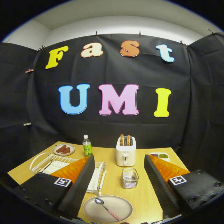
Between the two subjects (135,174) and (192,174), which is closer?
(192,174)

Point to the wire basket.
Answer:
(130, 178)

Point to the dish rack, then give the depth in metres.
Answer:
(49, 163), 0.531 metres

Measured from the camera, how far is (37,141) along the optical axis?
3.102 ft

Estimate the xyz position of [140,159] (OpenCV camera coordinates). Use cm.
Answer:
(20.0, 39.0, 63.2)

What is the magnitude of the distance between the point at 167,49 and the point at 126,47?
1.640 ft

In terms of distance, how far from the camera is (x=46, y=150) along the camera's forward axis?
0.732 m

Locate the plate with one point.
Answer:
(122, 203)

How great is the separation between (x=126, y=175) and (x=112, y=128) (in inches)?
20.60

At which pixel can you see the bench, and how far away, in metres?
(111, 183), 0.413 metres

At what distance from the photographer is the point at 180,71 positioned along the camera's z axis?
0.848m

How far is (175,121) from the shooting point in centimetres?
88.0

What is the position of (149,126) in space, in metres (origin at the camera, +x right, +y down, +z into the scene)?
(0.346, 0.159, 0.890)

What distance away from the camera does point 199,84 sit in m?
0.722

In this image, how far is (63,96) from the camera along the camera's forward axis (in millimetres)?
912

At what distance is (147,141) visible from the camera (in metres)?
0.901

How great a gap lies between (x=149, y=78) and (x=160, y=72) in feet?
0.534

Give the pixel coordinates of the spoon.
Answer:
(107, 209)

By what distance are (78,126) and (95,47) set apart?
3.204ft

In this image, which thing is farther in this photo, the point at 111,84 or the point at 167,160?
the point at 111,84

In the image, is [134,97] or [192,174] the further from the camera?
[134,97]

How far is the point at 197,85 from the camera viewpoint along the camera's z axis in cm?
76.3
